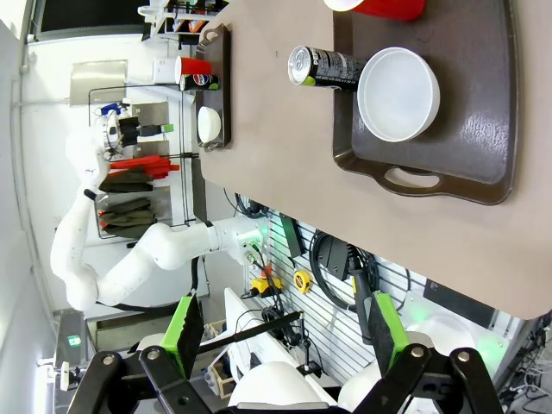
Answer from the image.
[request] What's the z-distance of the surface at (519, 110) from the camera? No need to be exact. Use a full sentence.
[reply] Along the camera's viewing axis, the surface at (519, 110) is 0.23 metres out.
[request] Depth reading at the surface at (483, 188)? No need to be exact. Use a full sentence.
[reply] The estimated depth of the surface at (483, 188) from the camera is 0.29 metres.
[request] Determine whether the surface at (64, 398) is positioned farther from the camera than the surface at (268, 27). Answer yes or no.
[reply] yes
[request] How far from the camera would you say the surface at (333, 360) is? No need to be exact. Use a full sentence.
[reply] The surface at (333, 360) is at a depth of 0.87 metres.
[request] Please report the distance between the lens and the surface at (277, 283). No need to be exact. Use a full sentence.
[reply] The scene depth at the surface at (277, 283) is 1.06 metres.
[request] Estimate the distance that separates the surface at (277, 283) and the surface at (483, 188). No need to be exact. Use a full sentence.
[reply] The real-world distance between the surface at (277, 283) and the surface at (483, 188) is approximately 0.85 metres.
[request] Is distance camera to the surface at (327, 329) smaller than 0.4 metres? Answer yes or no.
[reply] no
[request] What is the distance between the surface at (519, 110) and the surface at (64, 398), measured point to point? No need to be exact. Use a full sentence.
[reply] A string stretched from the surface at (519, 110) to the surface at (64, 398) would measure 3.30 metres.
